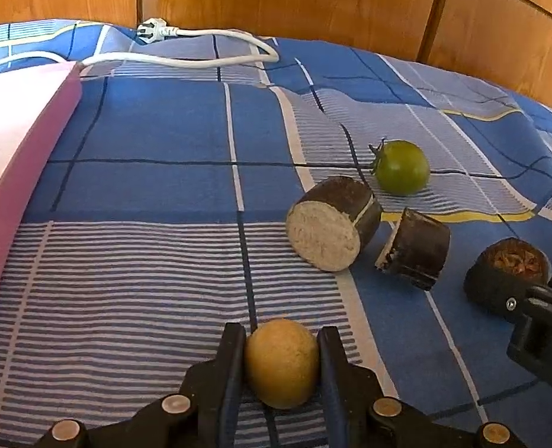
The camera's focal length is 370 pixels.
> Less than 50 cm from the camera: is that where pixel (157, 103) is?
yep
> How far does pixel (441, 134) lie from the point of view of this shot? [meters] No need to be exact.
Its depth is about 0.28 m.
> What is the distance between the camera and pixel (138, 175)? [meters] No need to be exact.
Around 0.18 m.
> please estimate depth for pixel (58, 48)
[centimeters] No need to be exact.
Pixel (58, 48) sits about 32 cm away.
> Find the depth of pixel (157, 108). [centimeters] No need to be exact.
24 cm or so.
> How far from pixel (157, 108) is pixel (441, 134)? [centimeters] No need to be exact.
roughly 23 cm
